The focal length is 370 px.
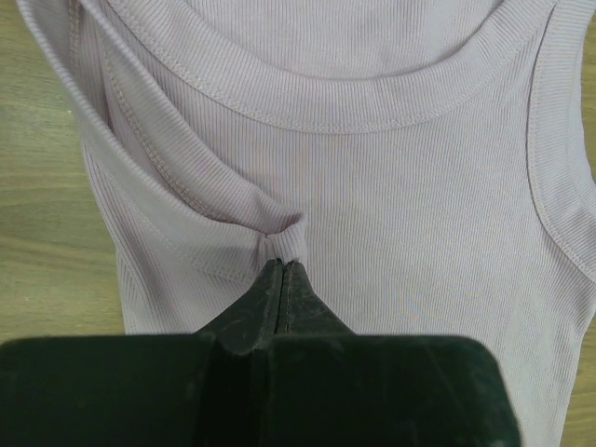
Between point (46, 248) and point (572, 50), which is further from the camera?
point (572, 50)

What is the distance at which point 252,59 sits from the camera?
15.7 cm

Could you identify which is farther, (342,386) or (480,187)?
(480,187)

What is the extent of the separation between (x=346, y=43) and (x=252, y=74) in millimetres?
46

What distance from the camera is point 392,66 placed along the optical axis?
0.570 ft

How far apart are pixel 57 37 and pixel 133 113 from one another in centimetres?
3.6

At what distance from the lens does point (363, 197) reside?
18.4 cm

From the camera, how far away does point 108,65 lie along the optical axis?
0.145 meters

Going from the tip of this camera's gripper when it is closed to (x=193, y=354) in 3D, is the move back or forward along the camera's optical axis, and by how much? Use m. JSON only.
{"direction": "back", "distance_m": 0.115}

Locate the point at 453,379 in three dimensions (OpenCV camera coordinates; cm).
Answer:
(1.3, 1.3, 3.1)

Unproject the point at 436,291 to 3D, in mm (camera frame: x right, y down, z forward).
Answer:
(78, 36, 208)

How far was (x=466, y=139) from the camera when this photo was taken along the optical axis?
19.0 centimetres

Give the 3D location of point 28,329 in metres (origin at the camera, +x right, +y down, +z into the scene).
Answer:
(-0.121, 0.045, 0.160)

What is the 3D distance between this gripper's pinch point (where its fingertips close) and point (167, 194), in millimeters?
58

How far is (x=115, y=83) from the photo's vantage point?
0.482 ft

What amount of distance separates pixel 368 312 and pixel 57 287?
15.1cm

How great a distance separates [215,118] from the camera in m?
0.160

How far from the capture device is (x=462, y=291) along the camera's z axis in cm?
21.2

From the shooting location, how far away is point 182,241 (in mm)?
162

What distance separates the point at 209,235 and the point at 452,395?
139 mm

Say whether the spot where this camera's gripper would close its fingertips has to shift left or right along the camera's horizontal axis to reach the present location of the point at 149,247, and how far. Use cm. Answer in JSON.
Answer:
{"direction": "left", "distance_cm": 6.2}

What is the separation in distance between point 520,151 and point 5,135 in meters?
0.245

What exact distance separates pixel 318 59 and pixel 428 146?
0.232 feet

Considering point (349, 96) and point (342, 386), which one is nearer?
point (342, 386)

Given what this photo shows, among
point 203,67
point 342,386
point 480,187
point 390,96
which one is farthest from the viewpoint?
point 480,187

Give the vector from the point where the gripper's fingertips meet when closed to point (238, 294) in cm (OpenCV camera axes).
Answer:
(-2.4, 1.5, 2.4)

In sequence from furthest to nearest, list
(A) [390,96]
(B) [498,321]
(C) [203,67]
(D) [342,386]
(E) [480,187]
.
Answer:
(B) [498,321]
(E) [480,187]
(A) [390,96]
(C) [203,67]
(D) [342,386]
